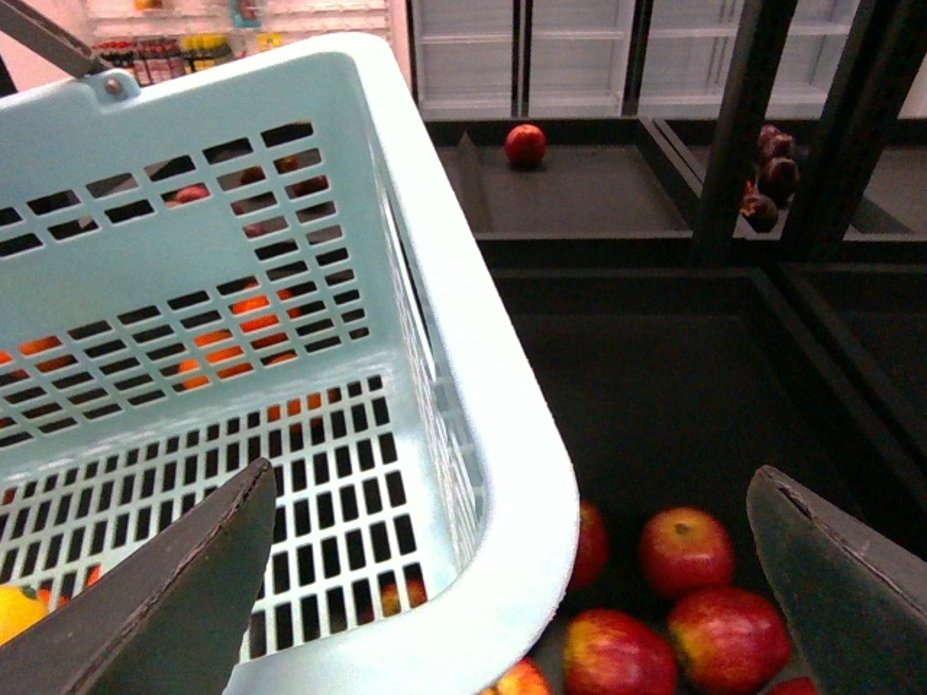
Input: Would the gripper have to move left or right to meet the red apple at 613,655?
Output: right
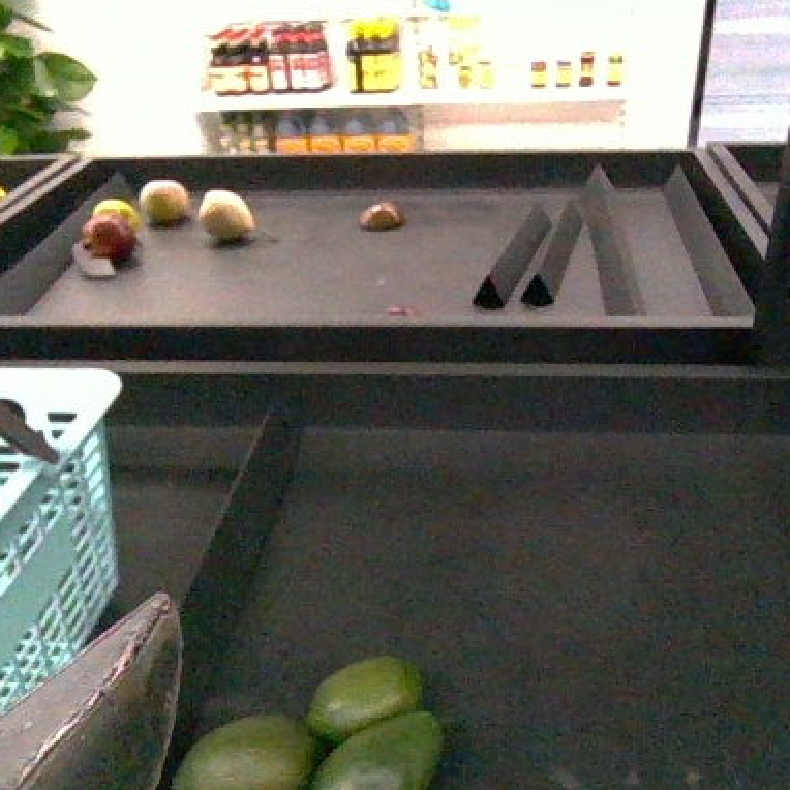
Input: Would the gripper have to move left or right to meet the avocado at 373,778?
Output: left
